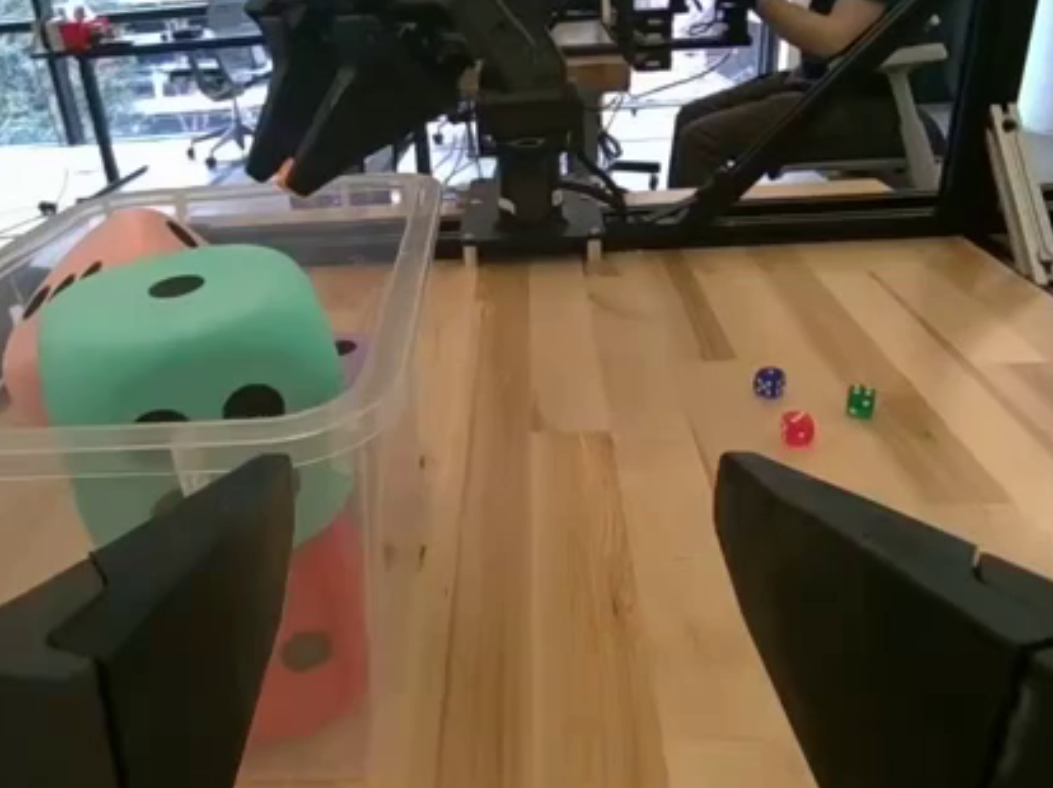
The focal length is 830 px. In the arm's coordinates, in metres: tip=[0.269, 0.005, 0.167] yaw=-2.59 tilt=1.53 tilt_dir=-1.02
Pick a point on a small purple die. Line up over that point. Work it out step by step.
Small purple die: pixel (771, 377)
Spot straight below the gripper: below the image
Error right in the image ≈ 0.171 m
Error up in the image ≈ 0.346 m
Image right, in the arm's axes = (cos(yaw), sin(yaw)) = (cos(-2.59), sin(-2.59)) = (-0.852, -0.524)
Image up, in the arm's axes = (-sin(yaw), cos(yaw)) = (0.524, -0.852)
Move = error right * image right + error up * image up = 0.171 * (-0.852, -0.524) + 0.346 * (0.524, -0.852) = (0.036, -0.384) m
Goal = tip + move = (0.269, 0.005) + (0.036, -0.384) = (0.305, -0.379) m
Length of the move = sqrt(0.036^2 + (-0.384)^2) = 0.386 m
Lined up already (within 0.02 m)? 0.386 >= 0.02, so no
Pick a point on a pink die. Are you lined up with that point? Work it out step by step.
Pink die: pixel (138, 235)
Spot straight below the gripper: below the image
Error right in the image ≈ -0.123 m
Error up in the image ≈ 0.201 m
Image right, in the arm's axes = (cos(yaw), sin(yaw)) = (cos(-2.59), sin(-2.59)) = (-0.852, -0.524)
Image up, in the arm's axes = (-sin(yaw), cos(yaw)) = (0.524, -0.852)
Move = error right * image right + error up * image up = -0.123 * (-0.852, -0.524) + 0.201 * (0.524, -0.852) = (0.210, -0.107) m
Goal = tip + move = (0.269, 0.005) + (0.210, -0.107) = (0.479, -0.102) m
Length of the move = sqrt(0.210^2 + (-0.107)^2) = 0.236 m
Lined up (within 0.02 m)? 0.236 >= 0.02, so no
